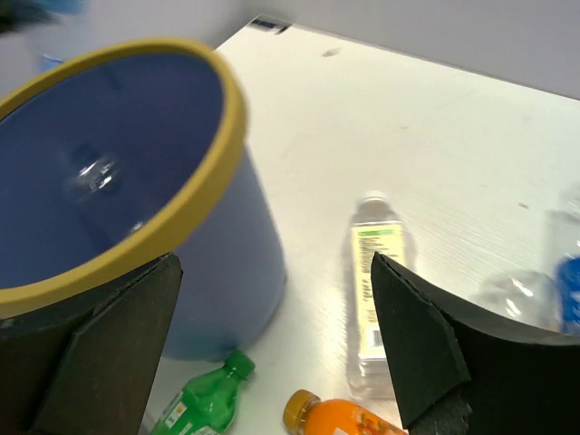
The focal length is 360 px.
| side offset the bottle at (202, 410) (mm) | left 79 |
| distance camera to the bottle at (202, 410) (mm) | 341 |
